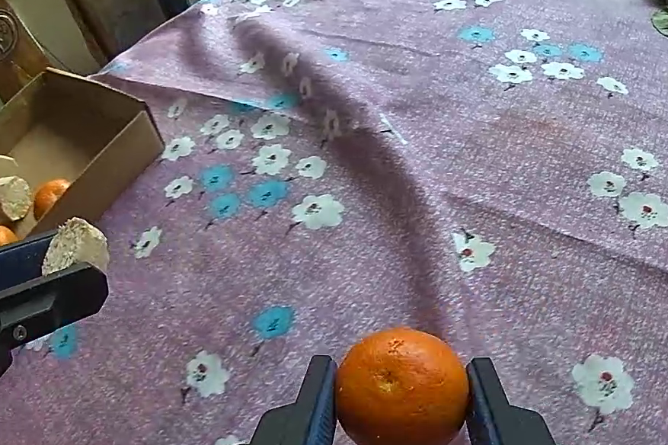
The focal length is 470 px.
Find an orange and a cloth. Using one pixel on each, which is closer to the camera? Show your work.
Orange: pixel (401, 383), depth ≈ 10.5 cm
Cloth: pixel (439, 122), depth ≈ 26.0 cm
Depths: 10.5 < 26.0
Answer: orange
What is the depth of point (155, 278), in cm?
22.0
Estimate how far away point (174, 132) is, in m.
0.299
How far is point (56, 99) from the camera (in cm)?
34.0
